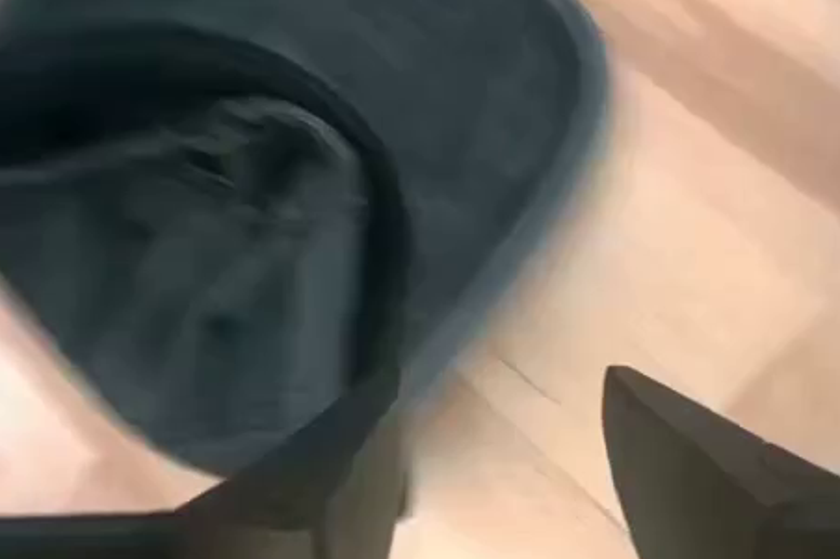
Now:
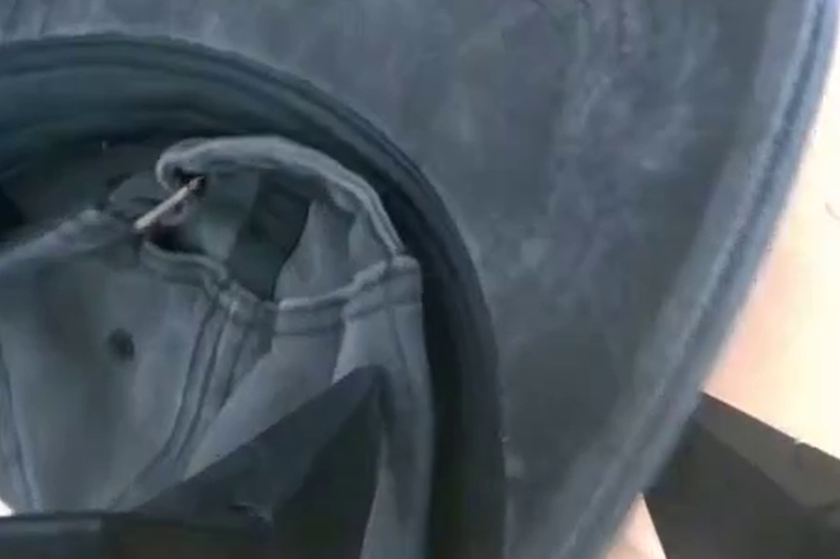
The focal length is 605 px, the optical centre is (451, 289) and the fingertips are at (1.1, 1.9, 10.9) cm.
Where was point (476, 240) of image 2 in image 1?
[408, 192]
